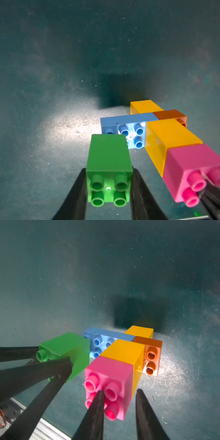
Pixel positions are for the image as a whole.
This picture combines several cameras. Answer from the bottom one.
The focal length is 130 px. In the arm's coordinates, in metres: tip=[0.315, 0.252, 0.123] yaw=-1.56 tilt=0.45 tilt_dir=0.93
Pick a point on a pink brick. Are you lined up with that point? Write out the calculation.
Pink brick: at (110, 368)
Going straight down, the gripper lands at: (116, 398)
Offset right in the image ≈ -0.006 m
Offset up in the image ≈ 0.020 m
Image right, in the arm's axes = (cos(yaw), sin(yaw)) = (cos(-1.56), sin(-1.56)) = (0.011, -1.000)
Image up, in the arm's axes = (-sin(yaw), cos(yaw)) = (1.000, 0.011)
Move = offset right × image right + offset up × image up = -0.006 × (0.011, -1.000) + 0.020 × (1.000, 0.011) = (0.020, 0.006) m
Target = tip + move = (0.315, 0.252) + (0.020, 0.006) = (0.335, 0.258) m
Length of the move = √(0.020² + 0.006²) = 0.021 m
Lined up (within 0.02 m)? 0.021 ≥ 0.02, so no
